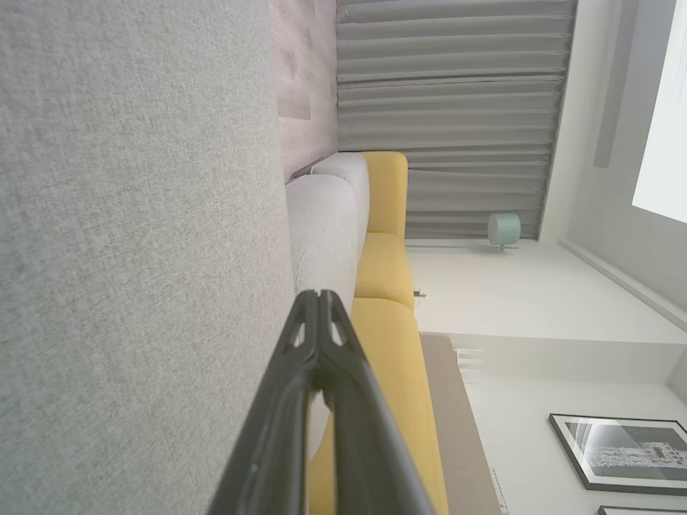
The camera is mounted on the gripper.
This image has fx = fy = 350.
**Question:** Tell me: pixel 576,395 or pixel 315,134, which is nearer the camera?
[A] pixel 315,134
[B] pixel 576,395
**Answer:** B

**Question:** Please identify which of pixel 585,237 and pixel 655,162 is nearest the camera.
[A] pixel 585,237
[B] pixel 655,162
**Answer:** B

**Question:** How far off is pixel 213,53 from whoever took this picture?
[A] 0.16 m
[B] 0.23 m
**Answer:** B

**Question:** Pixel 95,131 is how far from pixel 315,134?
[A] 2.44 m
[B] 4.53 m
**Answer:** A

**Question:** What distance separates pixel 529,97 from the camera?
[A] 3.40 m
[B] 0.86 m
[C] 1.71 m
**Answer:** A

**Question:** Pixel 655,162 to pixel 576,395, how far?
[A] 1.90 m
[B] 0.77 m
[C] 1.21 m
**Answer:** A

